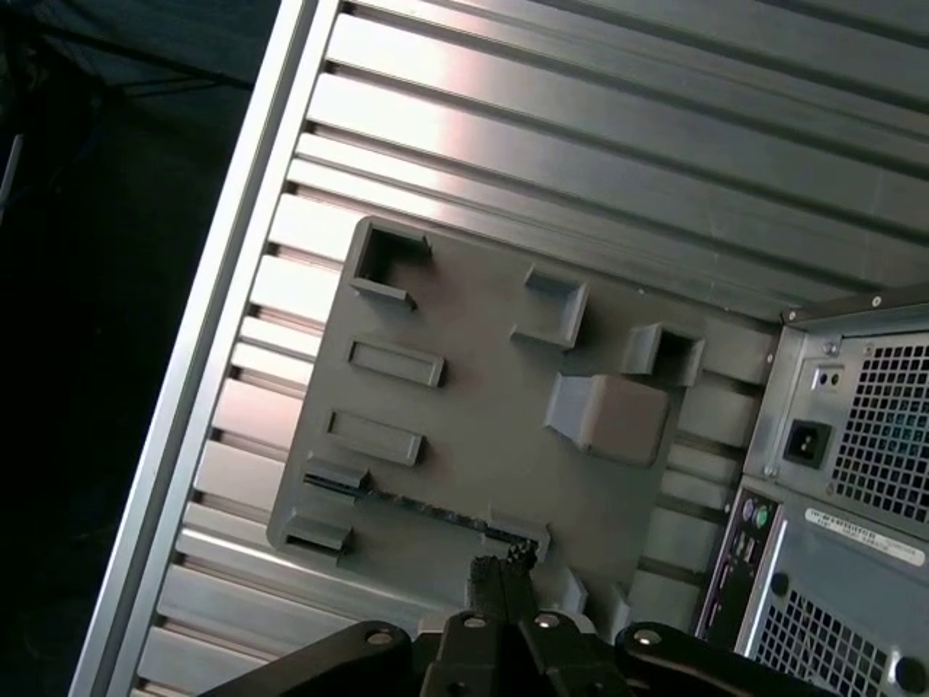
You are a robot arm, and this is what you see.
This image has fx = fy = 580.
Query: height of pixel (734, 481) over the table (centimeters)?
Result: It's 0.0 cm up.
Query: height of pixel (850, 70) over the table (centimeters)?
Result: Its height is 0.0 cm.
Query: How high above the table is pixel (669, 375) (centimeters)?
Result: Its height is 2.1 cm.
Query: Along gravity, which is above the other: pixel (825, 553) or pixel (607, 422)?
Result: It's pixel (607, 422).
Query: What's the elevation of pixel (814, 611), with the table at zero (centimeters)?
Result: Its height is 10.1 cm.
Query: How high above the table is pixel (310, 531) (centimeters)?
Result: Its height is 2.8 cm.
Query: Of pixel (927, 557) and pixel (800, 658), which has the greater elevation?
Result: Pixel (927, 557) is higher.
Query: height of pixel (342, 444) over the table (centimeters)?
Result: Its height is 1.8 cm.
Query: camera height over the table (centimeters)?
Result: It's 35.0 cm up.
